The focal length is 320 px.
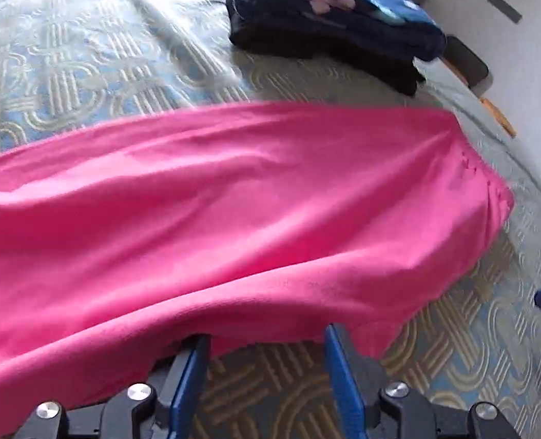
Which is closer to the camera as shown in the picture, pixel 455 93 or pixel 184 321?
pixel 184 321

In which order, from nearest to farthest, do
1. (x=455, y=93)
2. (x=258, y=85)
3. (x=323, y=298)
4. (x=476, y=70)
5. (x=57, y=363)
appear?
(x=57, y=363), (x=323, y=298), (x=258, y=85), (x=455, y=93), (x=476, y=70)

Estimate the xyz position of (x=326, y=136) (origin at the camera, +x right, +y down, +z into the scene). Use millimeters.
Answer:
(43, -65, 237)

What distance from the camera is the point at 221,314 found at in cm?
10.6

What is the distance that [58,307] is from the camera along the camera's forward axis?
11.3 centimetres

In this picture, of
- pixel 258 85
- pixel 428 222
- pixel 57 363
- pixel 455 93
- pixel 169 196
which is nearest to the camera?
pixel 57 363

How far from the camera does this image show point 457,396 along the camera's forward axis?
15.7 cm

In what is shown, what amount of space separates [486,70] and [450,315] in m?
2.266

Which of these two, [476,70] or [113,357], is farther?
[476,70]

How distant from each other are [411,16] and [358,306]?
0.368 m

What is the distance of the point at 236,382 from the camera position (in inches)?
5.10

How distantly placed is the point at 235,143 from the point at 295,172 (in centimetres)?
4.4

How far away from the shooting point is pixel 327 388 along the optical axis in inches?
5.50

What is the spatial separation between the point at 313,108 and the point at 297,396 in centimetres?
21.2

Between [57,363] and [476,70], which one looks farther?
[476,70]

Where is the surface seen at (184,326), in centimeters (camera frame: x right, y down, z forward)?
(-2.9, 3.6, 10.0)

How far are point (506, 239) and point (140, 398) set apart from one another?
379mm

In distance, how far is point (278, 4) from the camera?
25.7 centimetres

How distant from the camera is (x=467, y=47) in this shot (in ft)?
5.581

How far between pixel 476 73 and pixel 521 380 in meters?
2.232

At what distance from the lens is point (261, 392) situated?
13.0 cm

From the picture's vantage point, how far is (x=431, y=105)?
1.366 ft

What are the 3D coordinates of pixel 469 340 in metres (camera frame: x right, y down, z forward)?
(0.147, 0.084, 0.186)
